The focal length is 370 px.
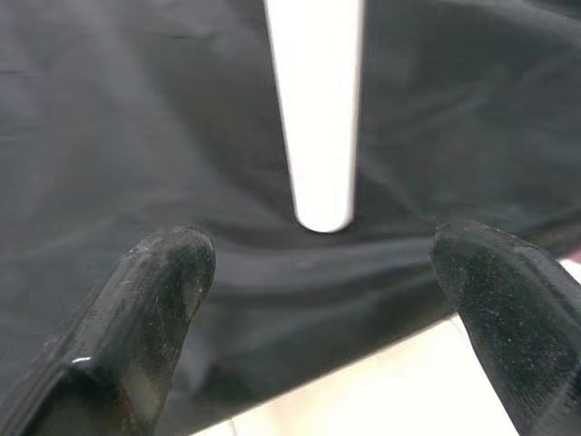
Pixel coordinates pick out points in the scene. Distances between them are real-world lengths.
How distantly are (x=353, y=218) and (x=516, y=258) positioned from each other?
0.102 meters

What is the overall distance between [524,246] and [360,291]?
0.089 m

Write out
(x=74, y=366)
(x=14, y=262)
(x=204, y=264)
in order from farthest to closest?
1. (x=14, y=262)
2. (x=204, y=264)
3. (x=74, y=366)

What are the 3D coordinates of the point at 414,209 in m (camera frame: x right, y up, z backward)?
(0.057, 0.004, -0.175)

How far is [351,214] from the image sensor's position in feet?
0.560

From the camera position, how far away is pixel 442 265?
100 millimetres

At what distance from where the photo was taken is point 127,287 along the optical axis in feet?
0.220

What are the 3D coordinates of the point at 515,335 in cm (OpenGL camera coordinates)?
(4.3, -2.3, -7.0)

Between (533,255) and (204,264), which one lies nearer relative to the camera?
(533,255)

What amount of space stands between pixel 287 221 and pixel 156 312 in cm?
10.8

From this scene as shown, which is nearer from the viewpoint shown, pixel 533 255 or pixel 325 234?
pixel 533 255

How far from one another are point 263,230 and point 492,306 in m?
0.108

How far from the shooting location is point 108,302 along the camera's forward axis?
2.51 inches

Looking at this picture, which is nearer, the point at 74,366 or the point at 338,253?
the point at 74,366

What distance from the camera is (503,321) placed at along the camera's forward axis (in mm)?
74

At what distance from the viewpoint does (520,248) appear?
7.6 cm

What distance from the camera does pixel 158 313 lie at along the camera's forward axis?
0.228 ft

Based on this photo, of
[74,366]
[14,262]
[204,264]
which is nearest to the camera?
[74,366]

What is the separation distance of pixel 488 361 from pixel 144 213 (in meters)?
0.151

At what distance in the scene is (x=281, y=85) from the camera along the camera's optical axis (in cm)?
12.7

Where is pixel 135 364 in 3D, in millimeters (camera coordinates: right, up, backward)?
(-27, -25, -62)

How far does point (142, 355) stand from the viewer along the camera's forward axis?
2.53 inches
